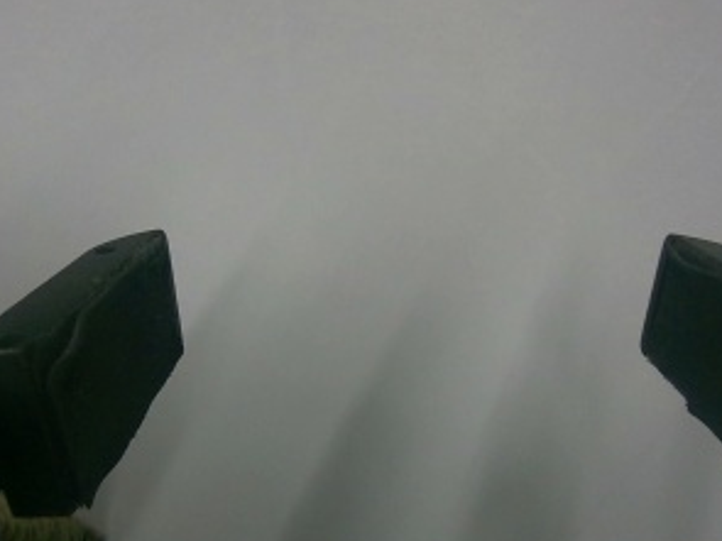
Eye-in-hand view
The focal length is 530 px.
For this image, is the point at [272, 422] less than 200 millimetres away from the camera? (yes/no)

yes

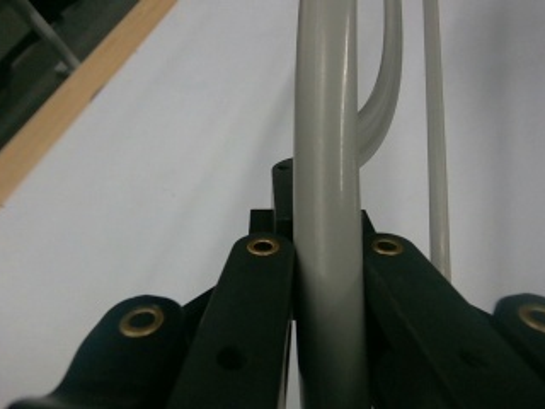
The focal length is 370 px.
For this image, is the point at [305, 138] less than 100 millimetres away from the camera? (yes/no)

yes

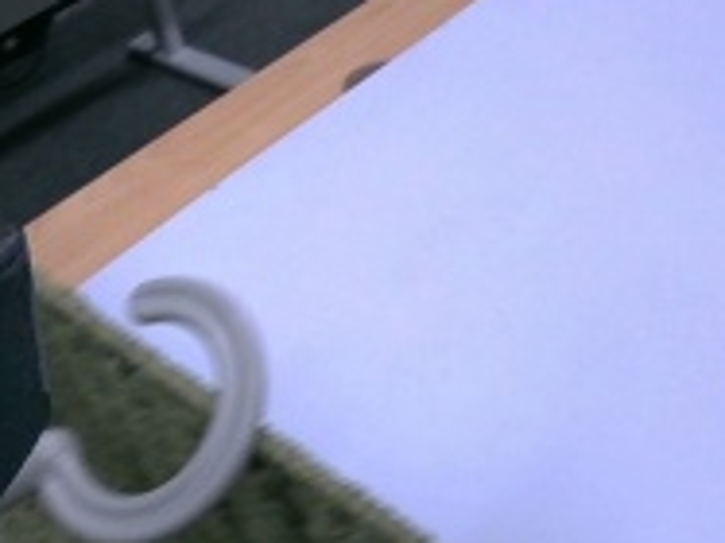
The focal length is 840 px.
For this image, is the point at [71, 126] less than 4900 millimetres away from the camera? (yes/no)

yes

